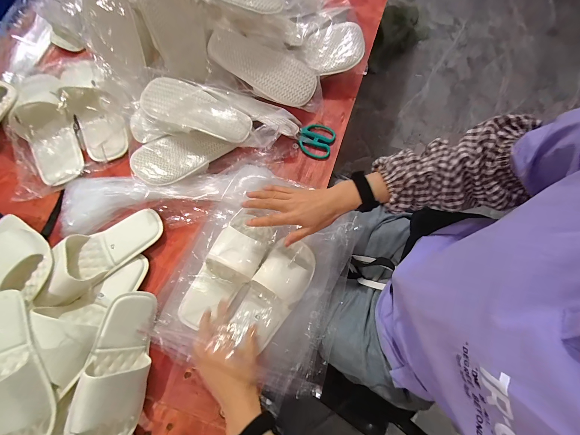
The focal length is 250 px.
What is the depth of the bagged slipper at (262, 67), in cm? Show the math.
Edge pixels: (206, 47), (315, 92)
Physical span across the view ≈ 26.4 cm
Apparent span = √((315 − 206)² + (92 − 47)²) = 118 px
Distance from the camera = focal length × physical span / apparent span = 250 × 26.4 / 118 = 55.9 cm
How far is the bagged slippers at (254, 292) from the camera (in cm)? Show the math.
Edge pixels: (257, 165), (185, 361)
Physical span across the view ≈ 39.4 cm
Apparent span = √((257 − 185)² + (361 − 165)²) = 209 px
Distance from the camera = focal length × physical span / apparent span = 250 × 39.4 / 209 = 47.1 cm
